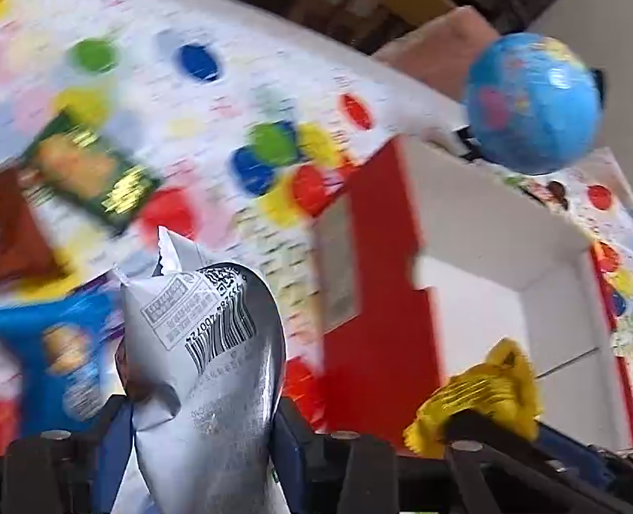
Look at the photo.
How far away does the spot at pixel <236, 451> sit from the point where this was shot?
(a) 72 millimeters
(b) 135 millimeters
(b)
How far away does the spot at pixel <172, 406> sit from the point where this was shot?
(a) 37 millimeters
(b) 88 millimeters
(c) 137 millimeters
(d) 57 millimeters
(c)
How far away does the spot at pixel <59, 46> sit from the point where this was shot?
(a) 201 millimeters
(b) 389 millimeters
(b)
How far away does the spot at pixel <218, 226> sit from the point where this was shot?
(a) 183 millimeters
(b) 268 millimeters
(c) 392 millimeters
(c)
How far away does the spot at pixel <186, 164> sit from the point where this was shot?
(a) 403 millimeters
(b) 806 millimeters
(a)
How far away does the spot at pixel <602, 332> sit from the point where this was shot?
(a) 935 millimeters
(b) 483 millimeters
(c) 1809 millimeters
(b)
